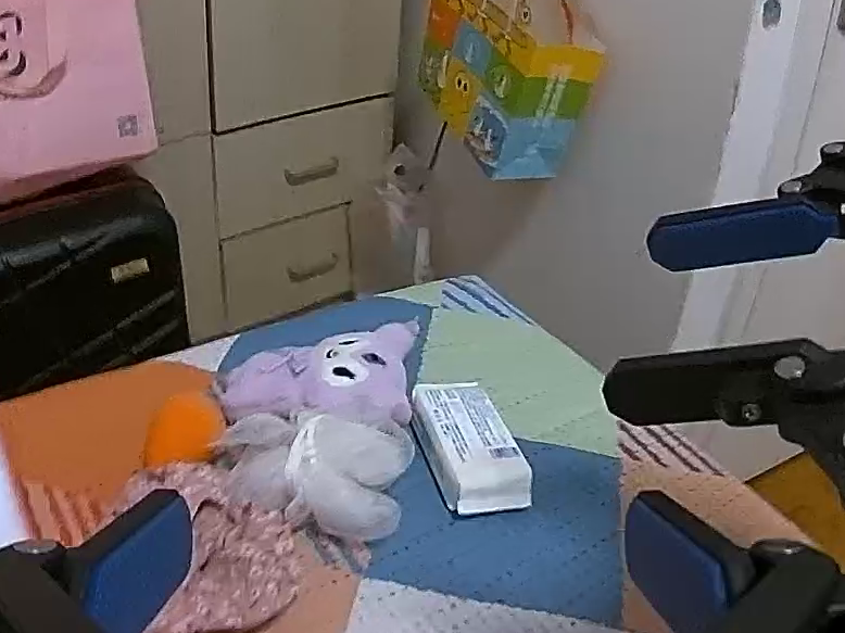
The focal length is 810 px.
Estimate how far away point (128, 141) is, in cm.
91.9
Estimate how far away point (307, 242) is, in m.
1.40
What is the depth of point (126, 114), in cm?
91.2
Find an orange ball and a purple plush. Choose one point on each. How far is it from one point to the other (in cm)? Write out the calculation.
Orange ball: at (188, 423), depth ≈ 39.7 cm
Purple plush: at (351, 375), depth ≈ 43.3 cm
Difference across the image ≈ 8.4 cm
Depth difference = 43.3 - 39.7 = 3.6 cm
Distance = sqrt(difference across the image^2 + depth difference^2) = sqrt(8.4^2 + 3.6^2) = 9.1 cm
